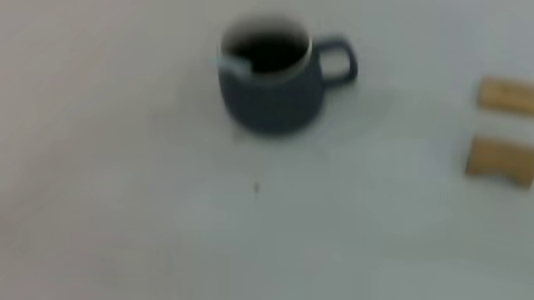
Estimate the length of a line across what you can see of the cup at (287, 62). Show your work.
Actual size ≈ 10.0 cm
Edges: (287, 20), (287, 133)
Size in pixels = 133 - 20 = 113 px
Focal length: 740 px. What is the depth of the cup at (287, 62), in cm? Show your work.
Depth = focal length * actual size / size in pixels = 740 * 10.0 / 113 = 65.5 cm
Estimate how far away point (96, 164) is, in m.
0.669
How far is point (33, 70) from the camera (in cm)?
71.9
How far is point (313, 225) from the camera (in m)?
0.644
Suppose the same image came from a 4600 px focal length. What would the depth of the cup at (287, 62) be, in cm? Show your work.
Depth = focal length * actual size / size in pixels = 4600 * 10.0 / 113 = 407.1 cm
